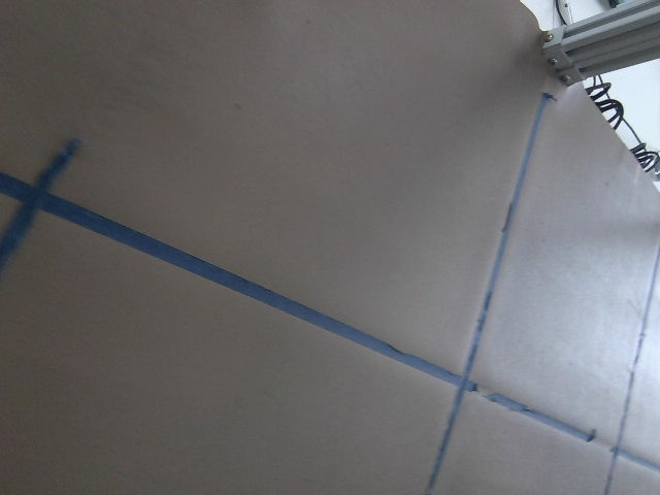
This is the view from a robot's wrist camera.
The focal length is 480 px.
what is distance of the surface at [253, 206] to the camera
33.4 cm

what is distance of the surface at [286, 383] to the camera
35.2 cm

what is distance of the surface at [516, 26] to the camera
52.1 cm

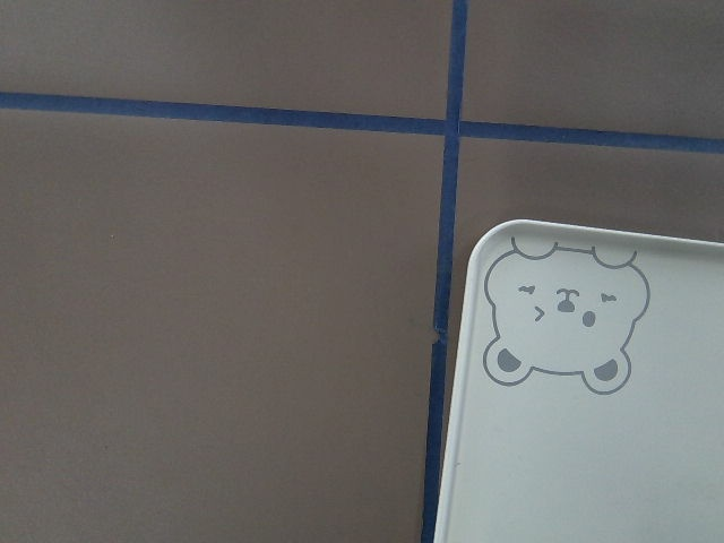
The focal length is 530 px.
what is distance of the surface at [723, 102] to the camera
35.2 cm

what is distance of the surface at [651, 174] to the camera
35.3 cm

what is distance of the surface at [358, 169] to the camera
34.2 cm

